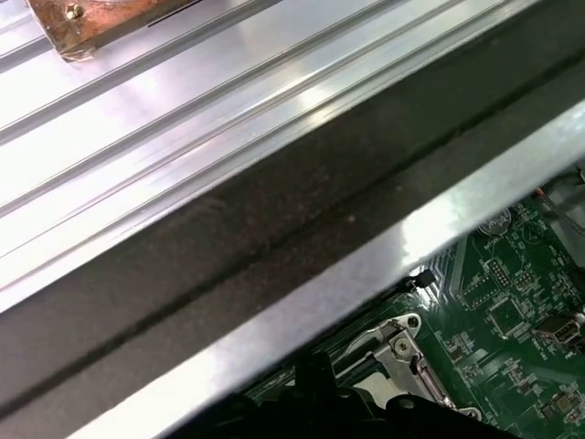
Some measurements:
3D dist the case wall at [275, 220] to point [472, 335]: 7.4 in.
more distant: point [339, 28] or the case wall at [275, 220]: Point [339, 28].
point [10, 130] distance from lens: 8.1 in.
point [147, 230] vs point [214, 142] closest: Point [147, 230].
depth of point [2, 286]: 7.6 in.
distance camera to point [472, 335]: 7.4 in.
